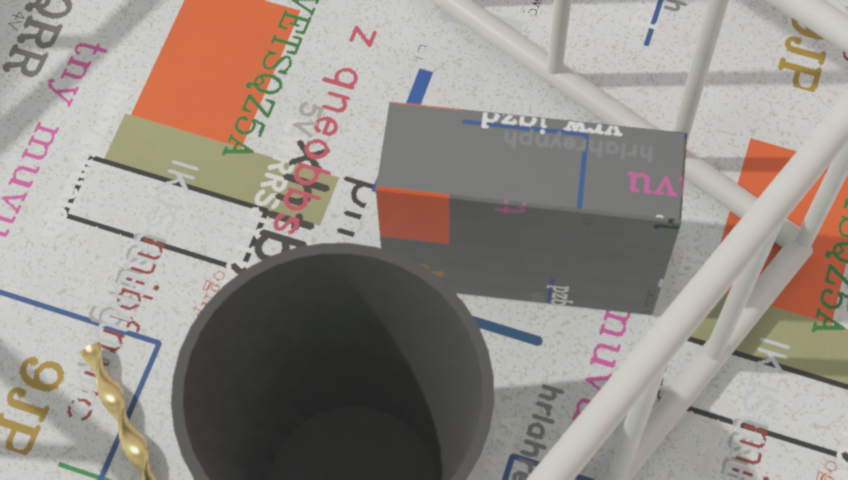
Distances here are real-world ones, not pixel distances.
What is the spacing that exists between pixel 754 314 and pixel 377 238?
0.12 metres

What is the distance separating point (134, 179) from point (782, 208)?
0.756 feet

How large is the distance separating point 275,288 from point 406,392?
6.7 centimetres

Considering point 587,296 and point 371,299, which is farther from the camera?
point 587,296

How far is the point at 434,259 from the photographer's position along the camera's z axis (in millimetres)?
485

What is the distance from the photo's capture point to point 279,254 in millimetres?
413

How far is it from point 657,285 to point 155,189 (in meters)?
0.17

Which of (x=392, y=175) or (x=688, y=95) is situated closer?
(x=392, y=175)

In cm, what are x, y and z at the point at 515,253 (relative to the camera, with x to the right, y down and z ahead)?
(2.7, 0.4, 47.3)

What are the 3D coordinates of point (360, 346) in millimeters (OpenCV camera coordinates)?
(-18, 30, 455)

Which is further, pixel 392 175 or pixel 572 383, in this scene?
pixel 572 383

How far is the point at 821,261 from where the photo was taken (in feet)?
1.67

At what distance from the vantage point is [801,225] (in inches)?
19.52

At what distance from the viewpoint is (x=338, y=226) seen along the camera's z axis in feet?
1.70

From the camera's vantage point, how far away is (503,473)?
0.48 meters

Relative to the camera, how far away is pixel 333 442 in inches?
19.04

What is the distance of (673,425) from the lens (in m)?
0.48
